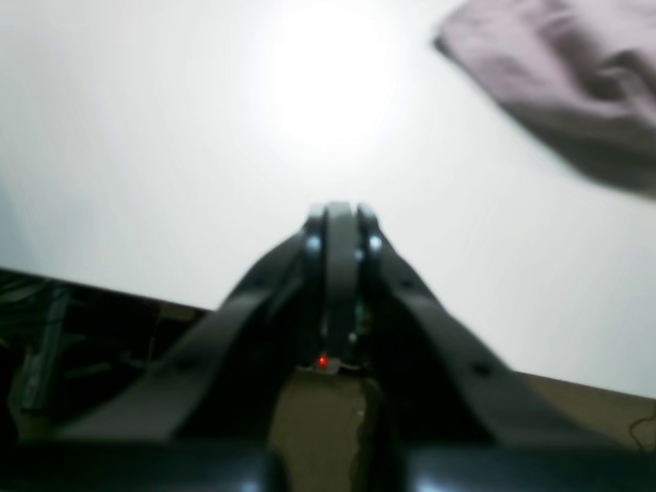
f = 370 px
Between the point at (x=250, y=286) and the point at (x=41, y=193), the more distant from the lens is the point at (x=41, y=193).
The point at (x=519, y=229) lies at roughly 21.2 cm from the camera.
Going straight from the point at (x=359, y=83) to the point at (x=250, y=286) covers 16.7 cm.
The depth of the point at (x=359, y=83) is 21.2 cm.
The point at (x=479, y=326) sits 20.6 cm from the camera.
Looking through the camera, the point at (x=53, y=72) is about 20.0 cm away.
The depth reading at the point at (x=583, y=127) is 21.6 cm.
